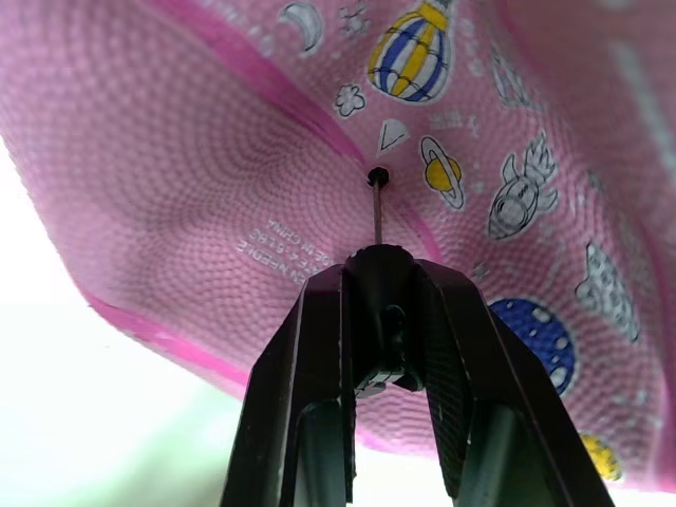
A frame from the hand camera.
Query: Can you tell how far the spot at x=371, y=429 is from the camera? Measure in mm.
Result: Its depth is about 106 mm.
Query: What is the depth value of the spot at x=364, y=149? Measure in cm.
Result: Somewhere near 10.2 cm.
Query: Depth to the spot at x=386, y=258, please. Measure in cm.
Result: 8.9 cm.
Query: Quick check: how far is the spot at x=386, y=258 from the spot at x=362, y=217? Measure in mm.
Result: That's roughly 22 mm.
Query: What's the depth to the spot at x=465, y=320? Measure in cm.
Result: Somewhere near 6.9 cm.
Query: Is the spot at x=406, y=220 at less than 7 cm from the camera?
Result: Nope
